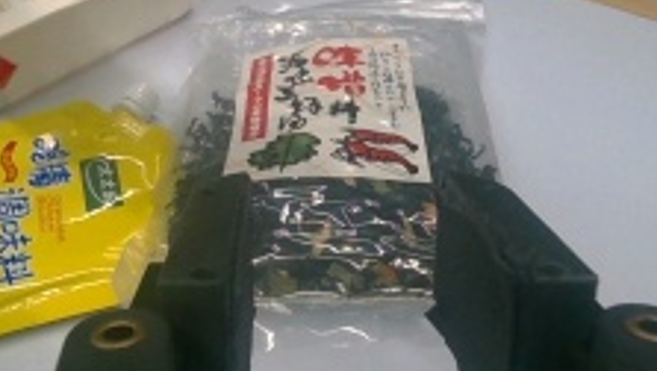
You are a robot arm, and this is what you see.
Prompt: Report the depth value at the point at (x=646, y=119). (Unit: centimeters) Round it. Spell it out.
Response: Thirty-seven centimetres

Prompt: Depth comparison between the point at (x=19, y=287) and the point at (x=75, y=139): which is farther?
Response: The point at (x=75, y=139)

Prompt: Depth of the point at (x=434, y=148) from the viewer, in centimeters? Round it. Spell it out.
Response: Thirty-two centimetres

